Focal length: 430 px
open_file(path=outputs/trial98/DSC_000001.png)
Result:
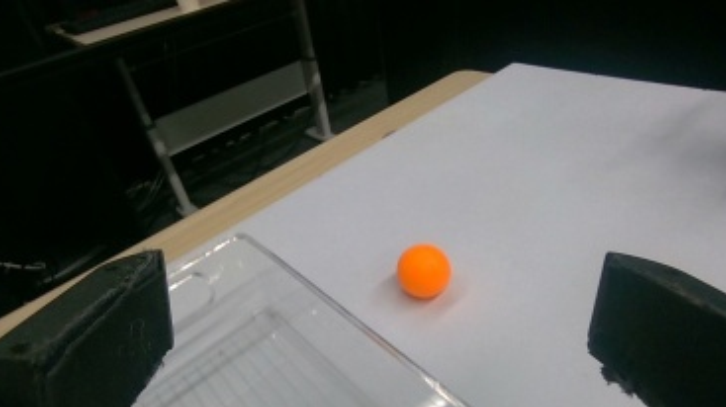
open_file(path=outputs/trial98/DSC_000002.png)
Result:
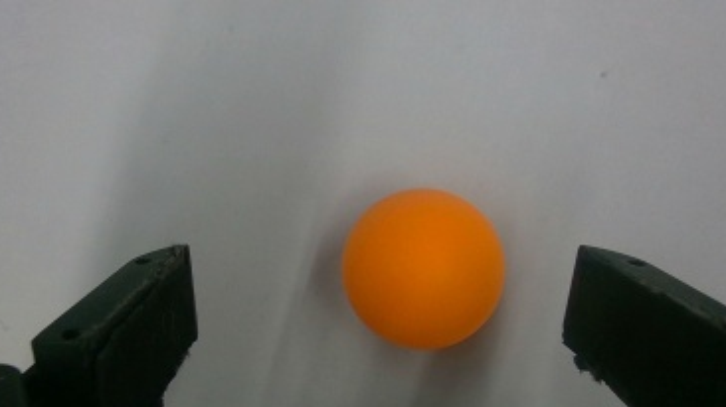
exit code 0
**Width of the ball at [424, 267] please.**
1.6 inches

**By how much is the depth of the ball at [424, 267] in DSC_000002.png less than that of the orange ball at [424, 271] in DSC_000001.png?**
8.6 inches

